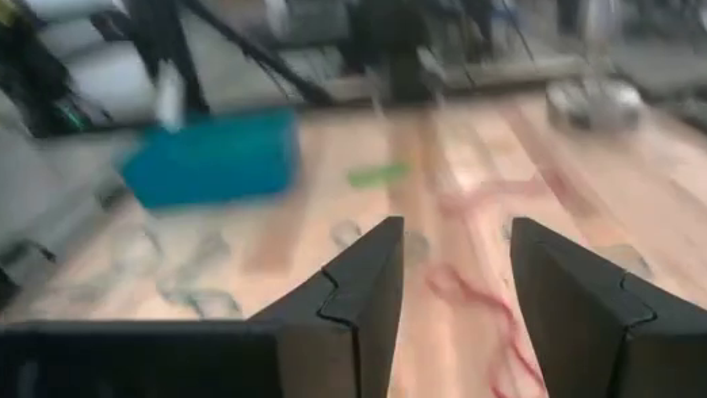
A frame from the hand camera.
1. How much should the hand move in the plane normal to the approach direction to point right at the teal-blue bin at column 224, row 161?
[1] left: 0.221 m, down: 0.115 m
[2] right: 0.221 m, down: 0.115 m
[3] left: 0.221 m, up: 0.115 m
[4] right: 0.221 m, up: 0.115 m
[1]
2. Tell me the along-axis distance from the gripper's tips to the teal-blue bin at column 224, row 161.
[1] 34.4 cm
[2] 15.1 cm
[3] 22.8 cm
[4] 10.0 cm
[1]
